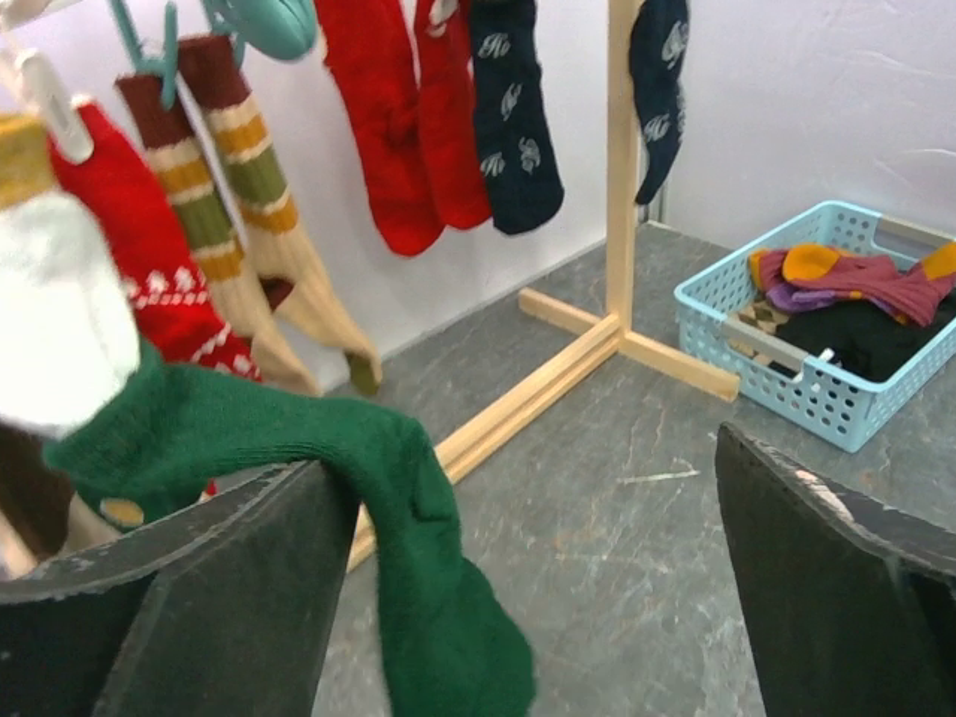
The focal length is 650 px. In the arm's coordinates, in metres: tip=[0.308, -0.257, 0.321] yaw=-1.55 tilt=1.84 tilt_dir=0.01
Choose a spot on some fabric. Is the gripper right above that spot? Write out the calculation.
Fabric: pixel (660, 85)
Going straight down, the gripper lands: below the picture
Gap right in the picture ≈ 0.073 m
Gap up in the picture ≈ 0.311 m
Picture right, in the arm's axes = (cos(yaw), sin(yaw)) = (cos(-1.55), sin(-1.55)) = (0.021, -1.000)
Picture up, in the arm's axes = (-sin(yaw), cos(yaw)) = (1.000, 0.021)
Move = gap right × picture right + gap up × picture up = 0.073 × (0.021, -1.000) + 0.311 × (1.000, 0.021) = (0.313, -0.066) m
New position = tip + move = (0.308, -0.257) + (0.313, -0.066) = (0.621, -0.323) m
Length of the move = √(0.313² + (-0.066)²) = 0.320 m
Lined up (within 0.02 m)? 0.320 ≥ 0.02, so no
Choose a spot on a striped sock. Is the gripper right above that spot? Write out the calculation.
Striped sock: pixel (174, 150)
Going straight down, the gripper lands: below the picture
Gap right in the picture ≈ -0.208 m
Gap up in the picture ≈ 0.253 m
Picture right, in the arm's axes = (cos(yaw), sin(yaw)) = (cos(-1.55), sin(-1.55)) = (0.021, -1.000)
Picture up, in the arm's axes = (-sin(yaw), cos(yaw)) = (1.000, 0.021)
Move = gap right × picture right + gap up × picture up = -0.208 × (0.021, -1.000) + 0.253 × (1.000, 0.021) = (0.249, 0.213) m
New position = tip + move = (0.308, -0.257) + (0.249, 0.213) = (0.557, -0.044) m
Length of the move = √(0.249² + 0.213²) = 0.328 m
Lined up (within 0.02 m)? 0.328 ≥ 0.02, so no
